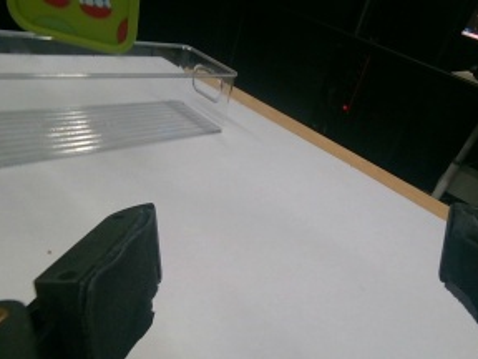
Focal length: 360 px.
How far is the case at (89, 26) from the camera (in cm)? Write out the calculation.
Real size: about 7.2 cm
Endpoints: (20, 26), (136, 26)
Size in pixels = 136 - 20 = 116 px
Distance = focal length * real size / size in pixels = 360 * 7.2 / 116 = 22.3 cm
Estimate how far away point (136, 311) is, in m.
0.072
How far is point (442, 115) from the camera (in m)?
1.595
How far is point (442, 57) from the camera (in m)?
1.437
